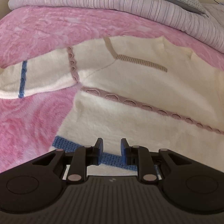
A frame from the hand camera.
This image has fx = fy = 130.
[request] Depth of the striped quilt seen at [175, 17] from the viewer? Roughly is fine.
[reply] Close to 38 centimeters.
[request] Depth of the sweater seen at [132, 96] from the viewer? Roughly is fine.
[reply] Close to 26 centimeters.
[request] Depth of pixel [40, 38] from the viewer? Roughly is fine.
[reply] Close to 34 centimeters.
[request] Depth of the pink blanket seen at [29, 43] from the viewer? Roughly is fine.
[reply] Close to 33 centimeters.
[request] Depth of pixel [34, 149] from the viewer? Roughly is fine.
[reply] Close to 20 centimeters.
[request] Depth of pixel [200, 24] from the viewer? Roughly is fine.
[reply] Close to 36 centimeters.
